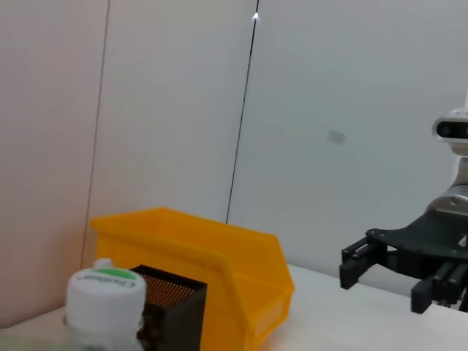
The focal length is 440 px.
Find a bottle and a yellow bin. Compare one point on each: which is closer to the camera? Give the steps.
Bottle: pixel (106, 295), depth: about 17.8 cm
Yellow bin: pixel (241, 263), depth: about 57.5 cm
Compare the depths: 17.8 < 57.5
Closer to the camera: bottle
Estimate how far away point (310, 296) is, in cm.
70.9
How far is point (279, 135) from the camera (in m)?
0.89
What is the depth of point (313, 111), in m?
0.86
